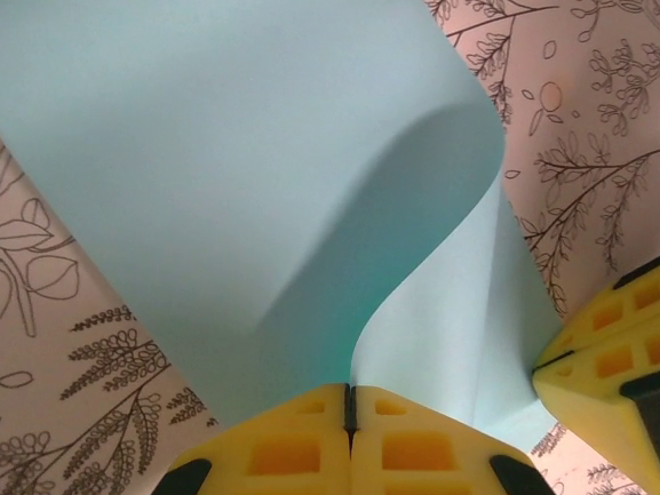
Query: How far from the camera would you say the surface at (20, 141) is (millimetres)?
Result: 83 mm
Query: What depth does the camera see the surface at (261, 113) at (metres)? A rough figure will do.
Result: 0.10 m
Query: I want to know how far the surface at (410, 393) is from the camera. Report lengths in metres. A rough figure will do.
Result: 0.12 m
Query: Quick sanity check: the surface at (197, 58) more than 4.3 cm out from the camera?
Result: yes
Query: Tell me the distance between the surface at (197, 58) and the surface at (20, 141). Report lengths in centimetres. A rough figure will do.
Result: 4 cm
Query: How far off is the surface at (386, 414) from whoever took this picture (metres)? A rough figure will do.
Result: 0.08 m
